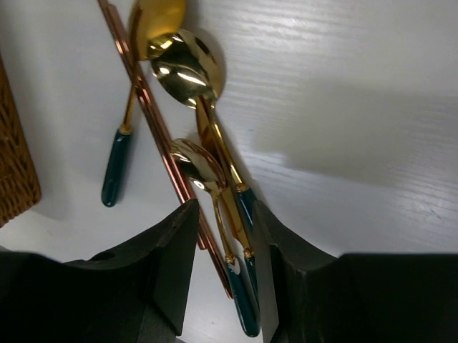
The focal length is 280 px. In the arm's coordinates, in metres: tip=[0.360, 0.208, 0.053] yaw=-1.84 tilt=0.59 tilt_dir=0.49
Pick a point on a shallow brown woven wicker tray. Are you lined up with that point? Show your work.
Shallow brown woven wicker tray: at (19, 186)
Going straight down, the gripper lands at: (250, 176)
Gap right in the picture ≈ -0.228 m
Gap up in the picture ≈ -0.050 m
Picture right, in the arm's axes = (cos(yaw), sin(yaw)) = (cos(-1.84), sin(-1.84)) = (-0.266, -0.964)
Picture up, in the arm's axes = (-sin(yaw), cos(yaw)) = (0.964, -0.266)
Move = gap right * picture right + gap up * picture up = -0.228 * (-0.266, -0.964) + (-0.050) * (0.964, -0.266) = (0.012, 0.233) m
Goal = tip + move = (0.360, 0.208) + (0.012, 0.233) = (0.372, 0.441) m
Length of the move = sqrt(0.012^2 + 0.233^2) = 0.233 m
Lined up (within 0.02 m)? 0.233 >= 0.02, so no
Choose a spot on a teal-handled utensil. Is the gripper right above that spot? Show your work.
Teal-handled utensil: at (197, 164)
Going straight down, the gripper lands at: (250, 176)
Gap right in the picture ≈ -0.027 m
Gap up in the picture ≈ 0.010 m
Picture right, in the arm's axes = (cos(yaw), sin(yaw)) = (cos(-1.84), sin(-1.84)) = (-0.266, -0.964)
Picture up, in the arm's axes = (-sin(yaw), cos(yaw)) = (0.964, -0.266)
Move = gap right * picture right + gap up * picture up = -0.027 * (-0.266, -0.964) + 0.010 * (0.964, -0.266) = (0.017, 0.023) m
Goal = tip + move = (0.360, 0.208) + (0.017, 0.023) = (0.377, 0.231) m
Length of the move = sqrt(0.017^2 + 0.023^2) = 0.029 m
Lined up (within 0.02 m)? 0.029 >= 0.02, so no
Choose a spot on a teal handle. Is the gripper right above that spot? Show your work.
Teal handle: at (122, 143)
Going straight down, the gripper lands at: (250, 176)
Gap right in the picture ≈ -0.094 m
Gap up in the picture ≈ 0.011 m
Picture right, in the arm's axes = (cos(yaw), sin(yaw)) = (cos(-1.84), sin(-1.84)) = (-0.266, -0.964)
Picture up, in the arm's axes = (-sin(yaw), cos(yaw)) = (0.964, -0.266)
Move = gap right * picture right + gap up * picture up = -0.094 * (-0.266, -0.964) + 0.011 * (0.964, -0.266) = (0.036, 0.088) m
Goal = tip + move = (0.360, 0.208) + (0.036, 0.088) = (0.396, 0.296) m
Length of the move = sqrt(0.036^2 + 0.088^2) = 0.095 m
Lined up (within 0.02 m)? 0.095 >= 0.02, so no
